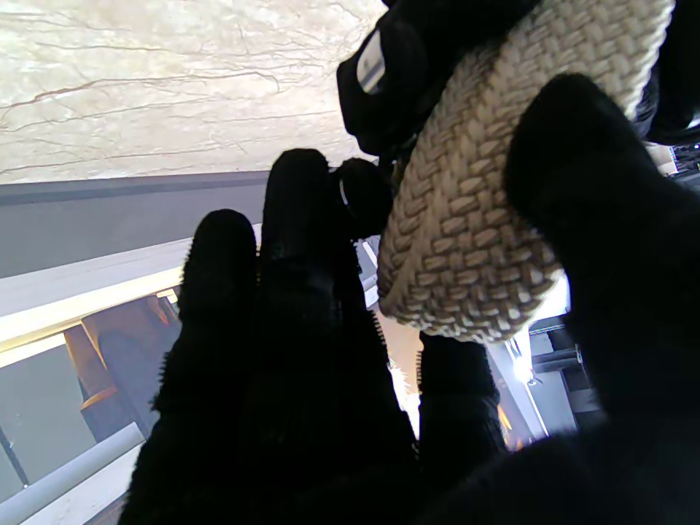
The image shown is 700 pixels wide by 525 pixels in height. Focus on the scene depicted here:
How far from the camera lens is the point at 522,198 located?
3.12 inches

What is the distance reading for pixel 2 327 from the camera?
30.9 centimetres

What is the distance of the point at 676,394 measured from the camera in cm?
5.1

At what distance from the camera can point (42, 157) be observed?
1.096ft

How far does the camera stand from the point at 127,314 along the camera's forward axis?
38.6cm

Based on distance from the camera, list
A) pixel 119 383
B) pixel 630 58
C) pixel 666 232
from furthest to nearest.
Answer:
pixel 119 383 → pixel 630 58 → pixel 666 232

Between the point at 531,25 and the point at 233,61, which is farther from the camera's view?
the point at 233,61

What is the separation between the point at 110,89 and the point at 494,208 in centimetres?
29.9

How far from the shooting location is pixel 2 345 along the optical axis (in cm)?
30.4

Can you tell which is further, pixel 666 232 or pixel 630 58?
pixel 630 58

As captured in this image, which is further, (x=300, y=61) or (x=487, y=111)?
(x=300, y=61)

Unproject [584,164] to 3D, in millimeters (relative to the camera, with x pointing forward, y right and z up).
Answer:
(68, 41, 17)

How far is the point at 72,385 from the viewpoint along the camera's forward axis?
1.070 feet

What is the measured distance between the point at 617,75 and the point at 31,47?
0.903 ft

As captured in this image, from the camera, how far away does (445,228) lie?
0.091 meters

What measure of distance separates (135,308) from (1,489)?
6.66 inches

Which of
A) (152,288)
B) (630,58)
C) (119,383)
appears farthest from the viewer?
(152,288)

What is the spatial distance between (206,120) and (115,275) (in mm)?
177

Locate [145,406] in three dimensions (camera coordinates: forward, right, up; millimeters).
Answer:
(361, -185, -130)

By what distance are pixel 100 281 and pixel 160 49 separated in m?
0.229

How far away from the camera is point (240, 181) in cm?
60.4

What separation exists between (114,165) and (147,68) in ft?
0.562

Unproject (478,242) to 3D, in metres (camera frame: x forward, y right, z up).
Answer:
(0.089, 0.029, 0.004)
